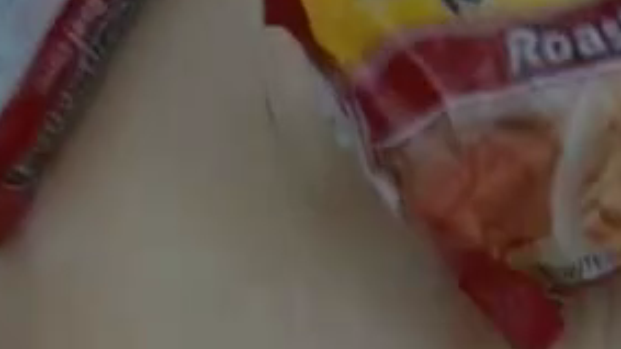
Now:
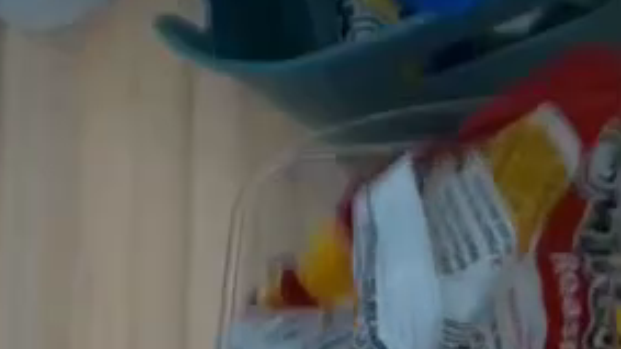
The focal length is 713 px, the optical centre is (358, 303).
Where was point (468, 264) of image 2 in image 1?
moved
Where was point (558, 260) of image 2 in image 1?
moved
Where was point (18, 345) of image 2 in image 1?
out of view
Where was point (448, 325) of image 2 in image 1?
moved
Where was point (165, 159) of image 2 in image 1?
out of view
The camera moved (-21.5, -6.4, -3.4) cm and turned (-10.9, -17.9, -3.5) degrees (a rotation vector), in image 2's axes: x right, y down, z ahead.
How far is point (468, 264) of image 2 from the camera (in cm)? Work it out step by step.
Same point in image 1: it moved, so can't triangulate
Depth: about 11.8 cm
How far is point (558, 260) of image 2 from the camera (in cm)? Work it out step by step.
Same point in image 1: it moved, so can't triangulate
Depth: about 12.5 cm
